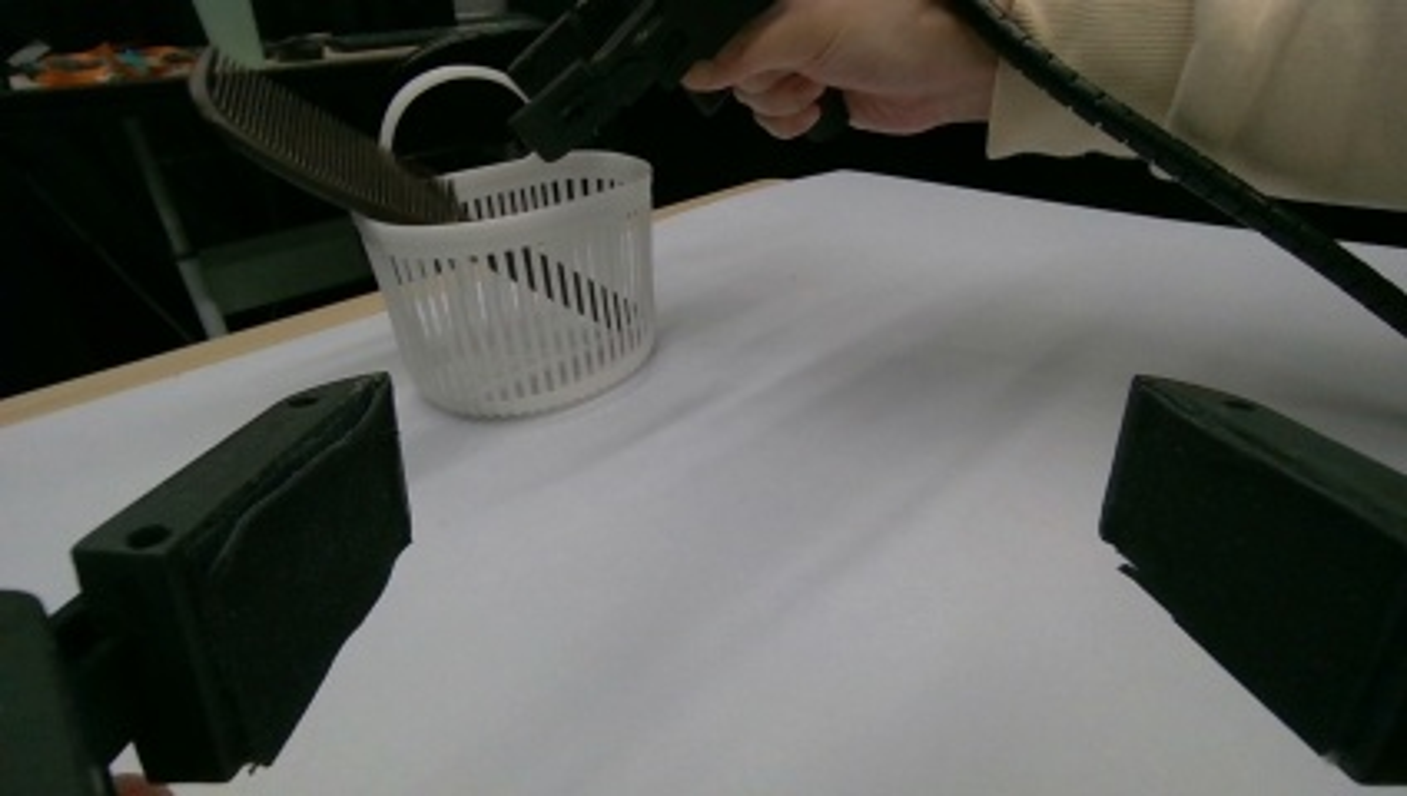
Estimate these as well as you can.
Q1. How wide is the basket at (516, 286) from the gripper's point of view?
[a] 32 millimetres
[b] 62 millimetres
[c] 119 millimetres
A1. [c]

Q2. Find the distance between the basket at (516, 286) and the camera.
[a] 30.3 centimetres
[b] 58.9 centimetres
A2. [a]

